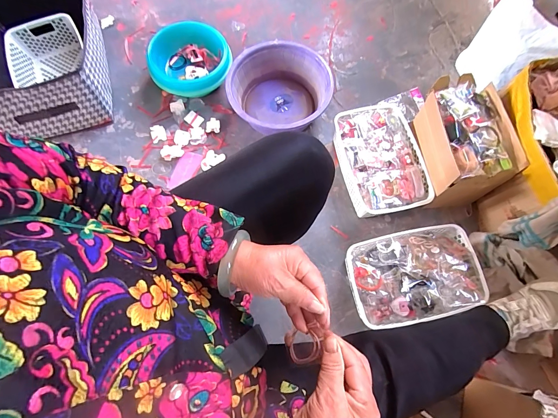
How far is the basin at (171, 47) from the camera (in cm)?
90.5
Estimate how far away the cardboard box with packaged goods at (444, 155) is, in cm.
75.4
